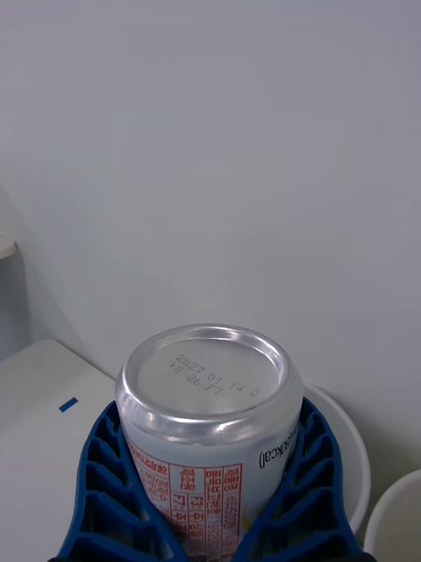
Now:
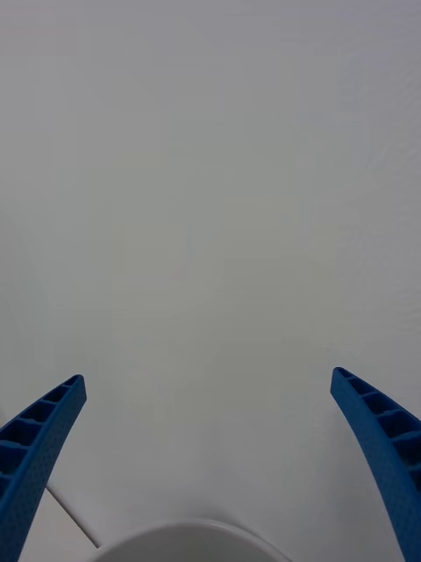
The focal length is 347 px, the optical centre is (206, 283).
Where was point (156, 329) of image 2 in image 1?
[203, 246]
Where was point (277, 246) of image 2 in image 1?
[282, 175]
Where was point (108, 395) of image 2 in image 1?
[171, 303]
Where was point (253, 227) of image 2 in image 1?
[265, 164]
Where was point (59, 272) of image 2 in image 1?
[121, 217]
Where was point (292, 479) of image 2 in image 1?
[306, 328]
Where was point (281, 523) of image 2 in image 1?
[302, 360]
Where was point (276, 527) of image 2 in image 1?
[299, 364]
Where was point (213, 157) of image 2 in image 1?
[232, 118]
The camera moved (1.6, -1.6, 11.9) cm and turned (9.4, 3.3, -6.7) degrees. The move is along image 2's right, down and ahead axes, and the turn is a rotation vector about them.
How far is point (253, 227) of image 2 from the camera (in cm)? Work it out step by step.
In image 1: (265, 164)
Lens distortion: small
Without the rotation = (265, 164) rotated by (-9.4, -3.3, 6.7) degrees = (252, 231)
Disparity in y = 231 - 227 = 4 px, too small to triangulate
Depth ≈ 20.9 cm
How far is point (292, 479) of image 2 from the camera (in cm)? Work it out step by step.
In image 1: (306, 328)
Lens distortion: small
Without the rotation = (306, 328) rotated by (-9.4, -3.3, 6.7) degrees = (279, 397)
Disparity in y = 397 - 479 = -82 px
Pixels from centre = 397 - 283 = 114 px
Depth = (focal length · move down - pixels from centre · move ahead) / disparity = (347 · (-1.6) - 114 · 11.9) / (-82) = (-555.2 - 1356.6) / (-82) = -1911.8 / (-82) = 23.3 cm
